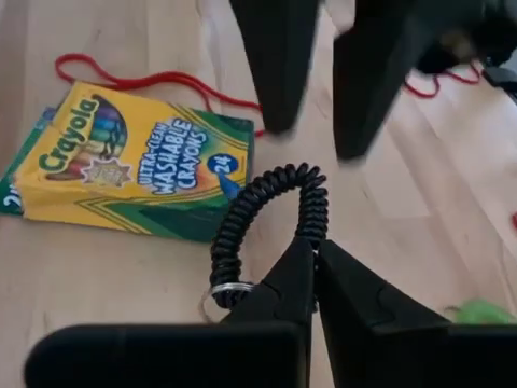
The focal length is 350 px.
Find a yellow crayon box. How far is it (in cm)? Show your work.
Location: (135, 166)
Edges: (31, 147), (249, 176)
Size in the image = sqrt((249 - 31)**2 + (176 - 147)**2) = 220 px
Actual size ~ 9.8 cm
Distance from the camera = focal length * actual size / size in the image = 350 * 9.8 / 220 = 15.6 cm
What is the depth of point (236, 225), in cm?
11.9
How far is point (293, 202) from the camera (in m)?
0.21
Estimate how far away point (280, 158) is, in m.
0.23
